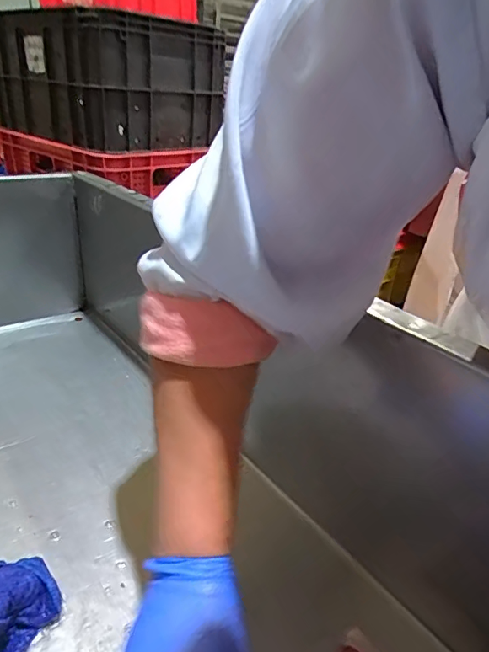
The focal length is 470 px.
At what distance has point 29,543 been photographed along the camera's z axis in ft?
1.366

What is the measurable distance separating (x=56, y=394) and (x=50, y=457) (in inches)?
4.73

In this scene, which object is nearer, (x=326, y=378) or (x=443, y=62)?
(x=443, y=62)

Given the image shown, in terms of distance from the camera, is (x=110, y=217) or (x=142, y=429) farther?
(x=110, y=217)

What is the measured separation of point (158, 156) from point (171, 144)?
43mm

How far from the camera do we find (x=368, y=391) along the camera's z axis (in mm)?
615

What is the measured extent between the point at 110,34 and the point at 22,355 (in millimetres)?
573

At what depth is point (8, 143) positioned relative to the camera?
43.69 inches

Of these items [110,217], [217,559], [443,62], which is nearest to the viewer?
[443,62]

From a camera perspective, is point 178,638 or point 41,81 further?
point 41,81

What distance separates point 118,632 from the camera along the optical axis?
356 mm

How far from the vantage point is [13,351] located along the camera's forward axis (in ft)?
2.297

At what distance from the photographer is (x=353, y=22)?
7.73 inches

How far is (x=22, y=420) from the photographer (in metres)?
0.571

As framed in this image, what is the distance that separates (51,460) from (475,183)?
1.595ft

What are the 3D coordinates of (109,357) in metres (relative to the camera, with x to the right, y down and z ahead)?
(-0.205, 0.049, 0.708)

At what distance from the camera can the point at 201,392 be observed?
31.1 cm

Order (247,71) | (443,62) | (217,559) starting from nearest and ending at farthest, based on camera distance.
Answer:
(443,62) < (247,71) < (217,559)

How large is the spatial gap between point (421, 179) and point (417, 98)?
0.047 meters

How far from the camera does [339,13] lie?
0.660ft

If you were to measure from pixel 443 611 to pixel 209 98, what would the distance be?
1016 millimetres

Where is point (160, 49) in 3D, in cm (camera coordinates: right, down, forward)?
(-15.6, -51.2, 90.0)

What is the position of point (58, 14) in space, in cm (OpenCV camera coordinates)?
(-38.3, -63.9, 99.5)
